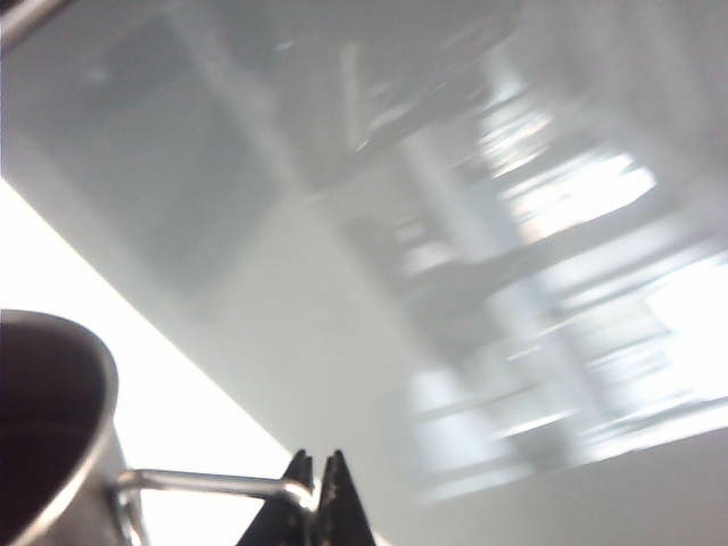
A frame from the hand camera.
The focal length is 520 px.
The camera is separated from the point at <461, 355> by 0.440 m.
The distance between the lens and the point at <297, 465> is 0.092 m.
Out of the point at <190, 276> and the point at <482, 523>, closest to the camera is the point at <190, 276>.
The estimated depth of the point at <578, 208> from the camera is 0.375 m.
